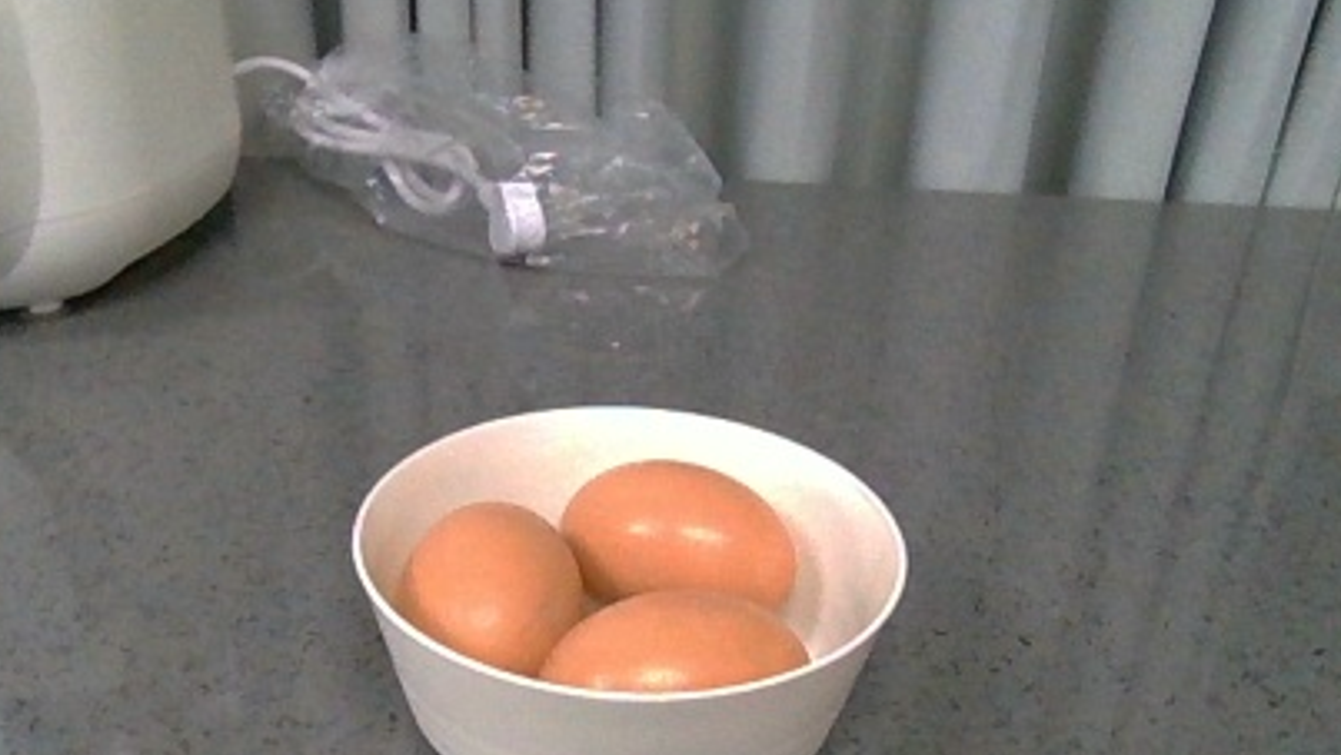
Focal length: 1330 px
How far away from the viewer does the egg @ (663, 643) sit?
About 25.5 centimeters.
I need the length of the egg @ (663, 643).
Maybe 4.7 centimeters.
